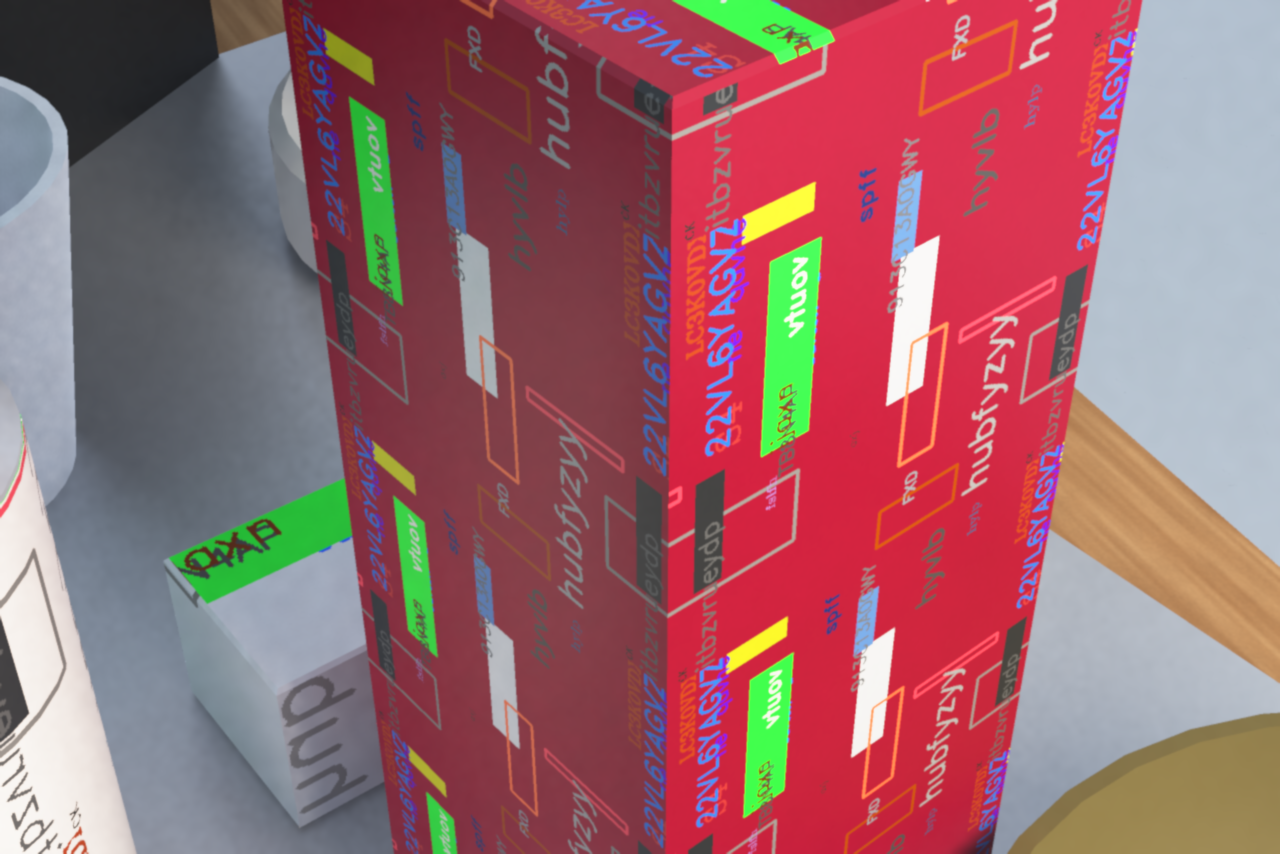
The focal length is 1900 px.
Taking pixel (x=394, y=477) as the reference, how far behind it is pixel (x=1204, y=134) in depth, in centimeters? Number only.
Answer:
208.5
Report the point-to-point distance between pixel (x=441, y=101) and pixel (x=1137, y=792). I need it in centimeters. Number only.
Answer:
17.6
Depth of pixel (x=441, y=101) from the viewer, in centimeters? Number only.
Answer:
20.5
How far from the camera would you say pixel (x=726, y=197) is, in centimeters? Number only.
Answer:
18.4
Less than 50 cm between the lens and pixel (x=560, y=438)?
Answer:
Yes.
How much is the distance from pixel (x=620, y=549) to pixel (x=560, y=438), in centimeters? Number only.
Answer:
1.4
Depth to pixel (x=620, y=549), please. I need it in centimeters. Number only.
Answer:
21.5
